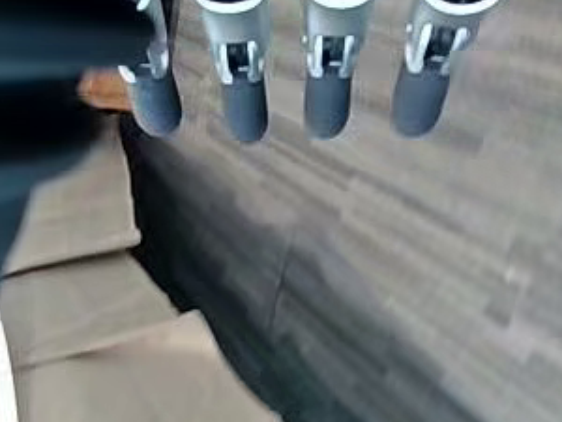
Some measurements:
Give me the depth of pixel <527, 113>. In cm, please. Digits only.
75.1

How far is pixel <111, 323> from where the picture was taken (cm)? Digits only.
86.1

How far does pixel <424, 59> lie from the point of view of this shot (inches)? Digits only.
5.8

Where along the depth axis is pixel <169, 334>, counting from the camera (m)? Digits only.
0.854

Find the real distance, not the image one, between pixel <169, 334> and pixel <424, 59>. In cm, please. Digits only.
76.6

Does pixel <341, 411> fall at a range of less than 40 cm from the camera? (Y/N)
N

